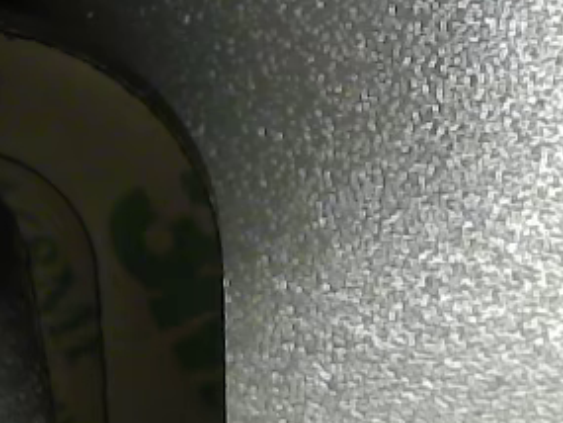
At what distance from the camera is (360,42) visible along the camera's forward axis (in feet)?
0.465

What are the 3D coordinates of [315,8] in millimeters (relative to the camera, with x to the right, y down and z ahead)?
(4, -21, 140)

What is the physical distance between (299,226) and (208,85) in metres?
0.019

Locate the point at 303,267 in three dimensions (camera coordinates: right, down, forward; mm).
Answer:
(2, 6, 152)

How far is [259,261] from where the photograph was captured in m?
0.151

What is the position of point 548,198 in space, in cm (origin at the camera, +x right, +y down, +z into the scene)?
(3.0, -0.2, 15.1)

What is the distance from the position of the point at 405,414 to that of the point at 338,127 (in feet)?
0.123

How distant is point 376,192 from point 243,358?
0.98 inches

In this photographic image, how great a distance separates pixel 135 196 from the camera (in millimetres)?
114

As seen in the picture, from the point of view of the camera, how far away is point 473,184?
150 mm

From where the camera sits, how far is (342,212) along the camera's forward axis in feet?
0.491

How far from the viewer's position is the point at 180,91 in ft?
0.466

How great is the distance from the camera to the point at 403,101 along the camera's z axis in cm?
14.5

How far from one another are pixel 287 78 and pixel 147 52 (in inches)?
0.59

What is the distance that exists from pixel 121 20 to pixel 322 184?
2.8cm

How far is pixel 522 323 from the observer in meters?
0.157

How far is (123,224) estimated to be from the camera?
0.376 feet
